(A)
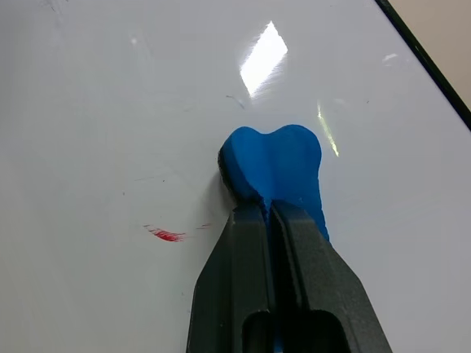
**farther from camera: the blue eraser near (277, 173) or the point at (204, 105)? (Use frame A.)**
The point at (204, 105).

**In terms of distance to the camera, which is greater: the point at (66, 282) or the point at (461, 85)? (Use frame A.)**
The point at (461, 85).

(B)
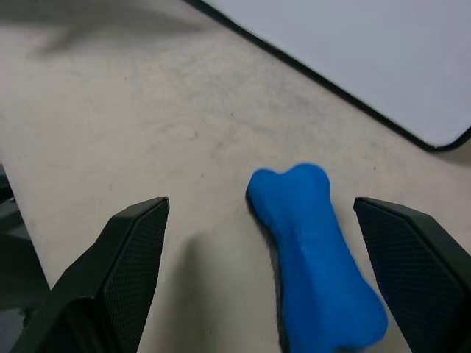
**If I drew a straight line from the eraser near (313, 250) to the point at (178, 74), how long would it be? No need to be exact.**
14 centimetres.

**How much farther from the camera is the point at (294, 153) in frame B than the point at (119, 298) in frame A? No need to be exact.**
6 centimetres.

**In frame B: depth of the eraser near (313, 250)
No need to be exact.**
11 centimetres.

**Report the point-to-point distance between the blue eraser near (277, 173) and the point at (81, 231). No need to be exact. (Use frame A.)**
7 centimetres.

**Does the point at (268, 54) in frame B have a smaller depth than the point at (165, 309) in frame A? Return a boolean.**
False

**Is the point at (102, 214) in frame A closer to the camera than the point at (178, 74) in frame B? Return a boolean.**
True

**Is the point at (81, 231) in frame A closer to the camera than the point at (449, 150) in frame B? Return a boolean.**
True

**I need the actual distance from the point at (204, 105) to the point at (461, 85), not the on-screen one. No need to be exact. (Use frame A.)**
11 centimetres.

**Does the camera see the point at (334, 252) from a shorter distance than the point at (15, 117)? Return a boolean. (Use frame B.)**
True

